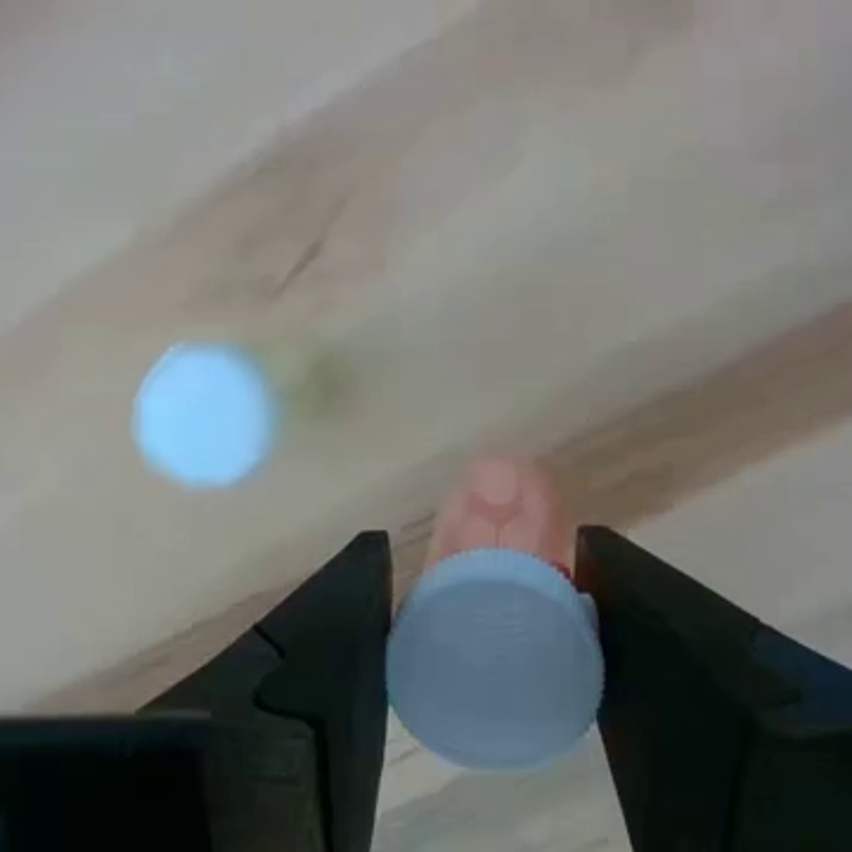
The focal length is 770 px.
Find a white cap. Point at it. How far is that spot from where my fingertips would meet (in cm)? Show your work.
Where the fingertips would meet: at (478, 567), depth ~ 11.0 cm
White cap: at (498, 663), depth ~ 8.4 cm
Ahead = object depth - fingertip depth = 8.4 - 11.0 = -2.6 cm
Right of the fingertips ~ 0.0 cm
Down from the fingertips ~ 0.6 cm
Total distance = sqrt(ahead**2 + right**2 + down**2) = sqrt((-2.6)**2 + 0.0**2 + 0.6**2) = 2.7 cm
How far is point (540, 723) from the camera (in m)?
0.085
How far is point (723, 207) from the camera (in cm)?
18.1
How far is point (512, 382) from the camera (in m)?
0.196
